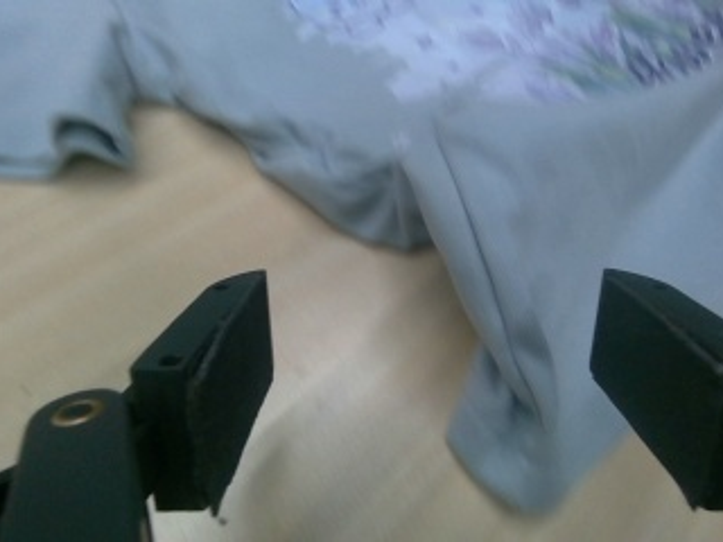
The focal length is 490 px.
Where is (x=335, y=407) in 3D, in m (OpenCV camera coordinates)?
(-0.007, 0.035, 0.128)

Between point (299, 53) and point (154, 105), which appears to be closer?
point (154, 105)

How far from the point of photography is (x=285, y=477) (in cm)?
11.7

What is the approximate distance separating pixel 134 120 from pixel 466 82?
0.137 metres

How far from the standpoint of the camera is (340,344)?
13.9cm

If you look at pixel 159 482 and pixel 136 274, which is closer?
pixel 159 482

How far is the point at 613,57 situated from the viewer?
0.780 feet

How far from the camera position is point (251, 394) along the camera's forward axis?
8.7 cm

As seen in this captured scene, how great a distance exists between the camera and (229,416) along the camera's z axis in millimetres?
77

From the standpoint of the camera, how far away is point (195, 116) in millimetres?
191

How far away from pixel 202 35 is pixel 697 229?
21.6cm

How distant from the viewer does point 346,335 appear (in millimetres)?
140

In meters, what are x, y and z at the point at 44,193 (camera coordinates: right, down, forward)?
(-0.103, -0.025, 0.164)

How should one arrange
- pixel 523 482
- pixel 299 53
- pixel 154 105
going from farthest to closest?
pixel 299 53 → pixel 154 105 → pixel 523 482

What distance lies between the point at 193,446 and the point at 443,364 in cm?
8.4

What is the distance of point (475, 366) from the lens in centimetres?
13.4

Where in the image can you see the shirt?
(538, 373)
